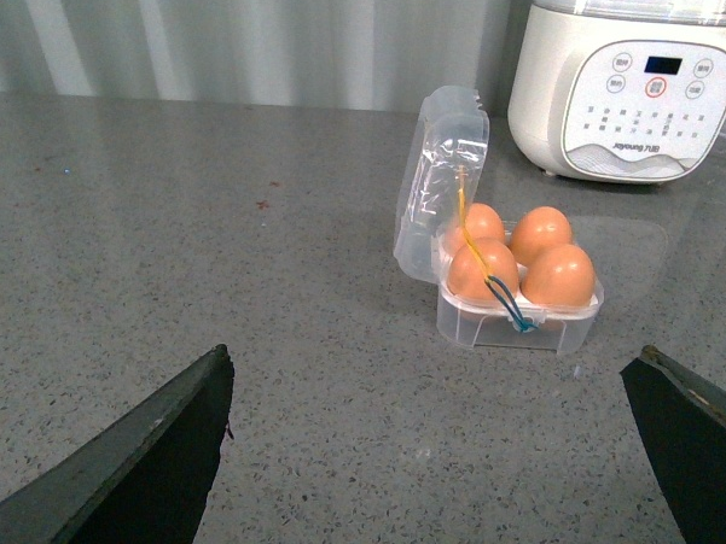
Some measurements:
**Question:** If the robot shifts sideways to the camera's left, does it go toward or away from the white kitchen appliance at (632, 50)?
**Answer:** Away from.

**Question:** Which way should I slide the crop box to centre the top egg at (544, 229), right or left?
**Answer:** Right.

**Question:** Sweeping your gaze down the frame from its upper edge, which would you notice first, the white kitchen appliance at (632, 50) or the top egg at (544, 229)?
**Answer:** The white kitchen appliance.

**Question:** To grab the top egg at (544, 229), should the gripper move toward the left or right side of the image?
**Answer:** Right.

